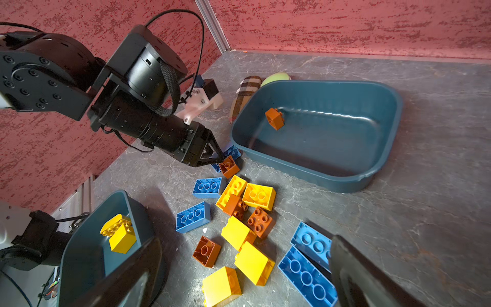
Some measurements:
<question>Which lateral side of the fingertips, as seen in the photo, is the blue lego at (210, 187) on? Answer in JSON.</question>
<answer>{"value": "left"}</answer>
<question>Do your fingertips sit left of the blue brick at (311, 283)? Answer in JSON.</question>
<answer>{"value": true}</answer>
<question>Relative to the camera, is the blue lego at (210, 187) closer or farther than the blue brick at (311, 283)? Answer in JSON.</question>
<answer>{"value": "farther"}</answer>
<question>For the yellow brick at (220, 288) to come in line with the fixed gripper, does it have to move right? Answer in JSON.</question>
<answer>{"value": true}</answer>
